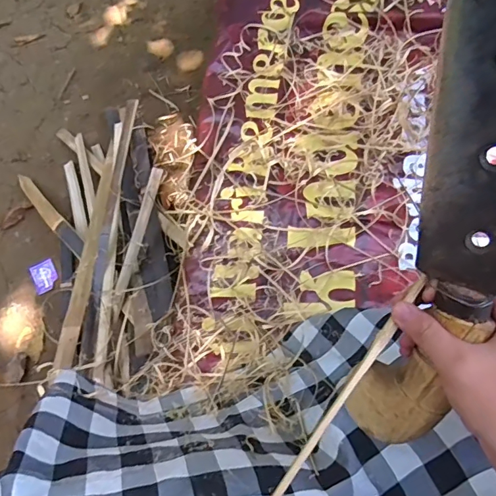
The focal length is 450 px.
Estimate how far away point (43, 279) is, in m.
1.145
